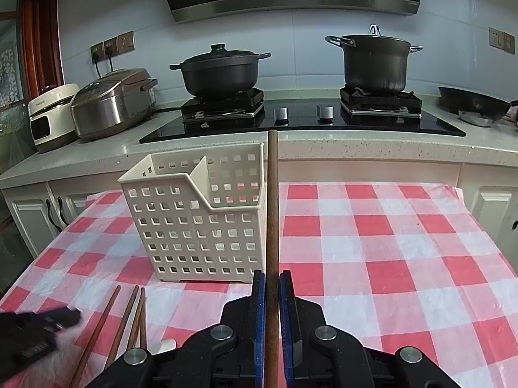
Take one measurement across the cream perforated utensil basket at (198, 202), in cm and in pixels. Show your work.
Actual size ≈ 16.0 cm
Opposite edges: (190, 149), (197, 279)
Size in pixels = √((197 − 190)² + (279 − 149)²) = 130 px
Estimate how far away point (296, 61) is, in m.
0.939
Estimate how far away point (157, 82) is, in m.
0.941
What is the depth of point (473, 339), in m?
0.205
